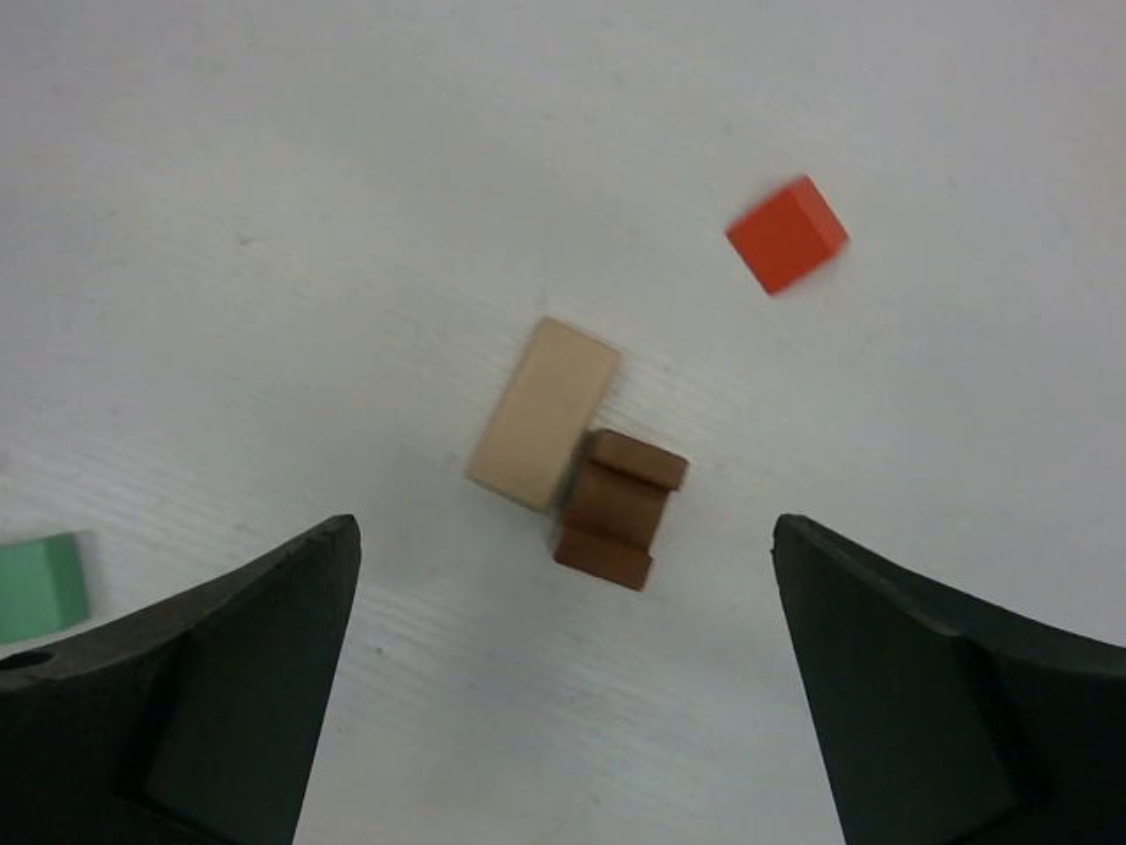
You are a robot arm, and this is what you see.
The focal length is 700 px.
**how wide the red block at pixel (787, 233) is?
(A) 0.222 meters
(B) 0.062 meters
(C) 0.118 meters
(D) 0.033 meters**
D

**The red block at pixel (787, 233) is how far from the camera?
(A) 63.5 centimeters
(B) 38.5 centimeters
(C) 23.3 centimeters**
C

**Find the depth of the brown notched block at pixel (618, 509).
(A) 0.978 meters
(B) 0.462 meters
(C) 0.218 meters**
C

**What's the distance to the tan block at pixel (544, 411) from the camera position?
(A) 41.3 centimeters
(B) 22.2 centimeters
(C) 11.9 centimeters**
B

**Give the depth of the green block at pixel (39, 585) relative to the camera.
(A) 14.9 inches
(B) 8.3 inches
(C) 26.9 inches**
B

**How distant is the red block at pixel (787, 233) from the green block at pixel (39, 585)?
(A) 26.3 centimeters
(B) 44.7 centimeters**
A

